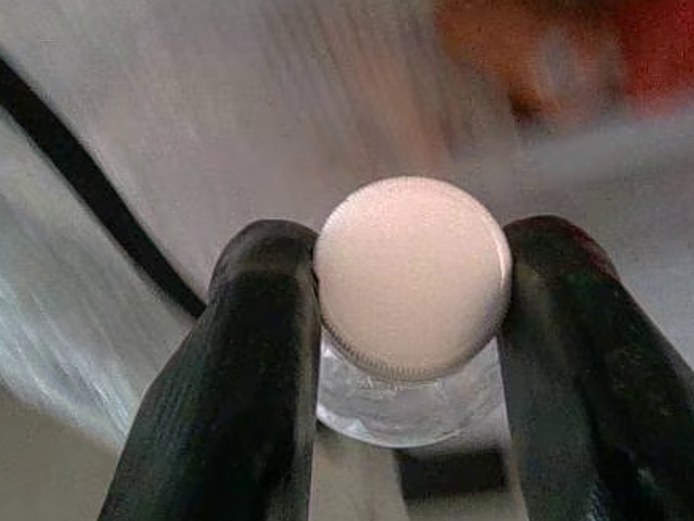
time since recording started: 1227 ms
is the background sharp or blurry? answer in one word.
blurry

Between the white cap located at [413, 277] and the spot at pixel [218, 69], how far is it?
14.8 centimetres

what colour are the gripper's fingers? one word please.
black

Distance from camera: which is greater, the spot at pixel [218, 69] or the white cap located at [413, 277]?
The spot at pixel [218, 69]

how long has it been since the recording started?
it's been 1227 ms since the recording started.

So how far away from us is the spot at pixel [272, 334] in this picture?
7.1 centimetres

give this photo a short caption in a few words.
gripper holding a capped container

